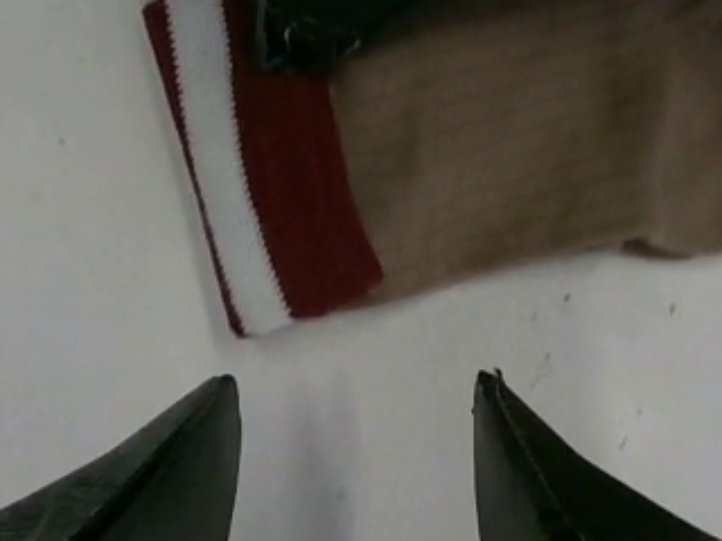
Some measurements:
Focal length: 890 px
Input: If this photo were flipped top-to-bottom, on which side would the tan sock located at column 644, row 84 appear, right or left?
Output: Right
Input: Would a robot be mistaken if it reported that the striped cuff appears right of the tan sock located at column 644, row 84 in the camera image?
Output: Yes
